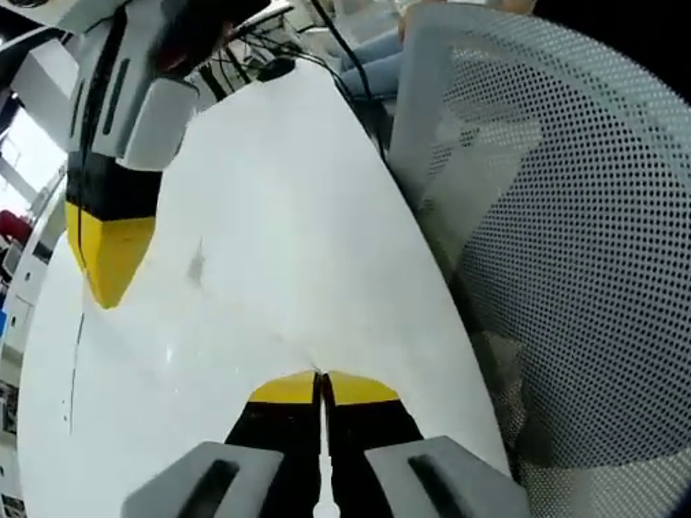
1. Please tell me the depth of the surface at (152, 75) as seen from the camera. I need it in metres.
roughly 0.058 metres
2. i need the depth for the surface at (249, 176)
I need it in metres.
roughly 0.372 metres
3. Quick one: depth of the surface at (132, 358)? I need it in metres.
roughly 0.284 metres
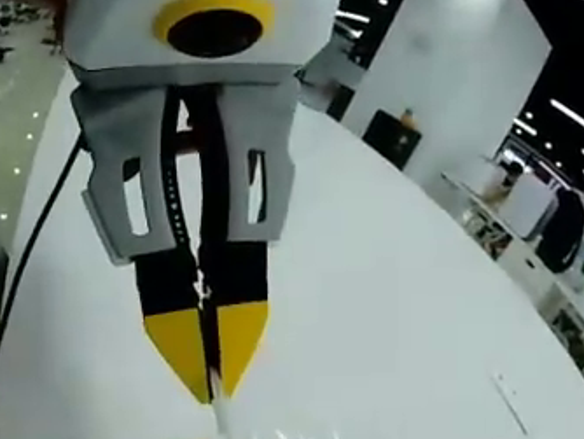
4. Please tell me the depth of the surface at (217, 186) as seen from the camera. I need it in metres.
roughly 0.150 metres
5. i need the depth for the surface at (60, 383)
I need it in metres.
roughly 0.182 metres
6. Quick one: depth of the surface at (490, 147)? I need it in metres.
roughly 2.644 metres
